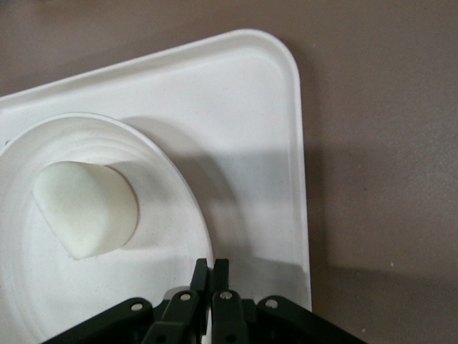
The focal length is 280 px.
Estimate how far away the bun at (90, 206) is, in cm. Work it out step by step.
Real size ≈ 6.2 cm
Edge pixels: (61, 161), (117, 248)
Apparent size = √((117 - 61)² + (248 - 161)²) = 103 px
Depth = focal length · real size / apparent size = 280 · 6.2 / 103 = 16.9 cm
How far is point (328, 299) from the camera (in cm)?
14.9
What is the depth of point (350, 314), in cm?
14.5
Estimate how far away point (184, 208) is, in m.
0.169
